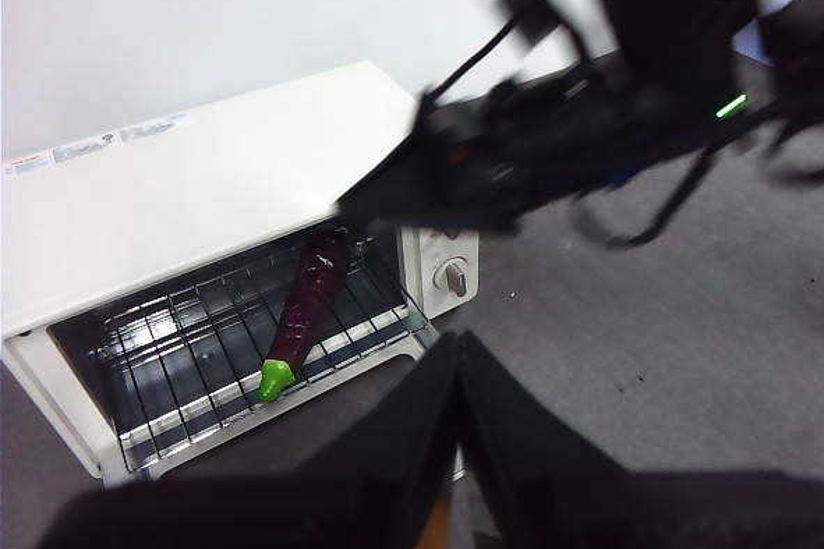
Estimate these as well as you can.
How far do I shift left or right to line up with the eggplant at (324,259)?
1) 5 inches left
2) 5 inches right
1)

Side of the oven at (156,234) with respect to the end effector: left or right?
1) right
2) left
2)

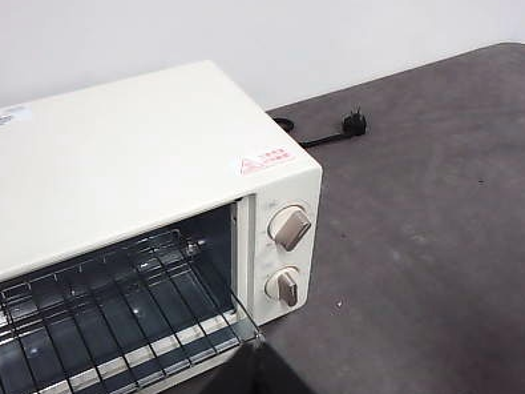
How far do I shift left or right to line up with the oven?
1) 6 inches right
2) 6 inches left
2)

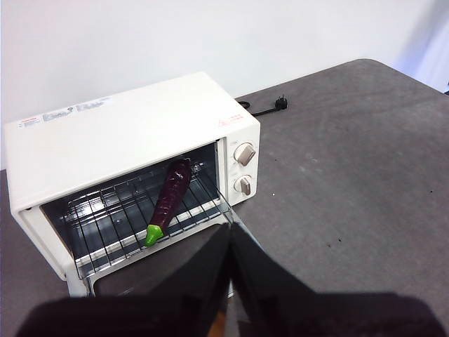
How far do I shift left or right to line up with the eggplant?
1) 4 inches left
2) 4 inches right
1)

